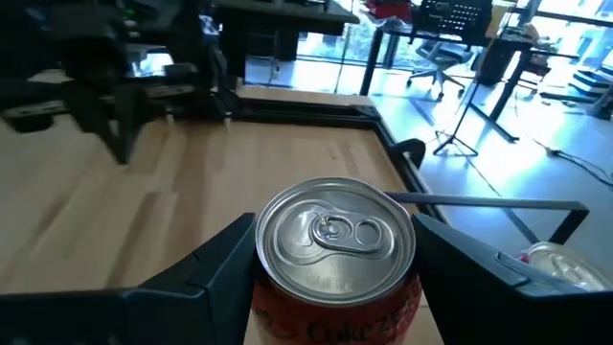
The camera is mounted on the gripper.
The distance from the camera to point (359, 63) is 336 cm.
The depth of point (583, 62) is 374 cm.
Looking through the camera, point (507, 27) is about 250 cm away.
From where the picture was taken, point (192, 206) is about 43 cm away.
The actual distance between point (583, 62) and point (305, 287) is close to 511 cm.
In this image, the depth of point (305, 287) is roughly 8 cm.
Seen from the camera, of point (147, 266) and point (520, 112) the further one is point (520, 112).
